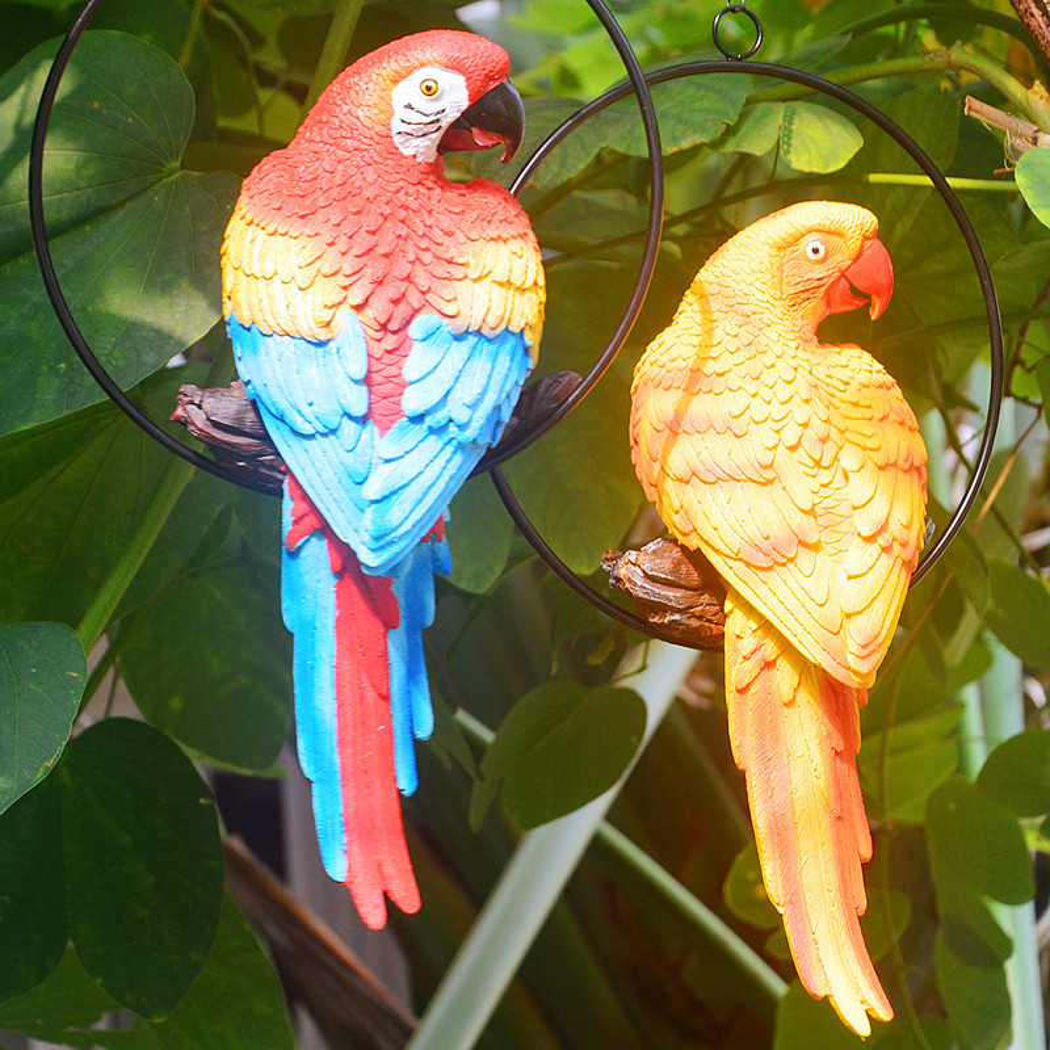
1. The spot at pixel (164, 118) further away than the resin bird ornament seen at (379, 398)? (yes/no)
yes
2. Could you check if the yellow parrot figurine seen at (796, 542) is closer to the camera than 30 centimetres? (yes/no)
no
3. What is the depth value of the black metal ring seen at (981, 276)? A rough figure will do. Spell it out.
sixty-two centimetres
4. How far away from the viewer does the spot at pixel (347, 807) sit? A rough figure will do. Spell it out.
fifty-seven centimetres
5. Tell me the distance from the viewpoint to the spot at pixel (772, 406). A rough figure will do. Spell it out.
sixty-one centimetres
